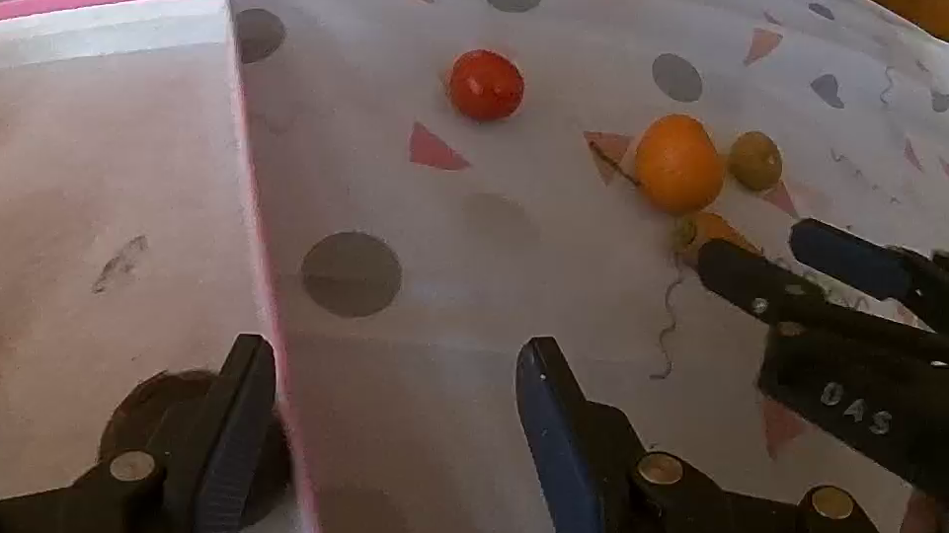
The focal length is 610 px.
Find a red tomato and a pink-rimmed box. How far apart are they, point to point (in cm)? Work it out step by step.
Red tomato: at (483, 82), depth ~ 23.0 cm
Pink-rimmed box: at (65, 139), depth ~ 19.5 cm
Gap in the image plane ~ 15.4 cm
Depth gap = 23.0 - 19.5 = 3.5 cm
Total distance = sqrt(gap in the image plane**2 + depth gap**2) = sqrt(15.4**2 + 3.5**2) = 15.8 cm
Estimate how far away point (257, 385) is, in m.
0.101
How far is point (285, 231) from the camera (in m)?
0.189
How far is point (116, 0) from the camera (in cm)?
21.4
